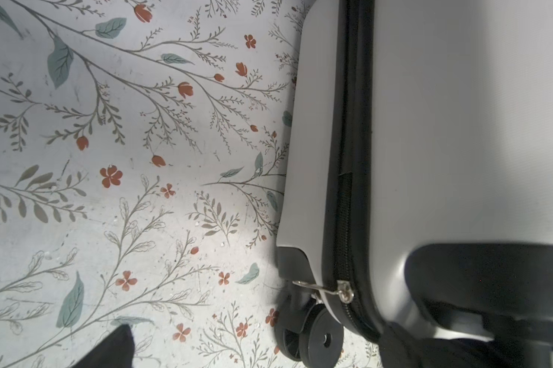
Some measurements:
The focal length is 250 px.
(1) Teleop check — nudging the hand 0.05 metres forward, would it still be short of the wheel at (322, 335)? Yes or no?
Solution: yes
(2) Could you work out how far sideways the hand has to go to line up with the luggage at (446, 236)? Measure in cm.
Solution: right 10.0 centimetres
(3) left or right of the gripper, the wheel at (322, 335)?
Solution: right
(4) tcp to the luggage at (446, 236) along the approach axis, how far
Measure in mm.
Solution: 45 millimetres
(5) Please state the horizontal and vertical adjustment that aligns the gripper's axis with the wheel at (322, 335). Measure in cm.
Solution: right 6.2 centimetres, then down 12.6 centimetres
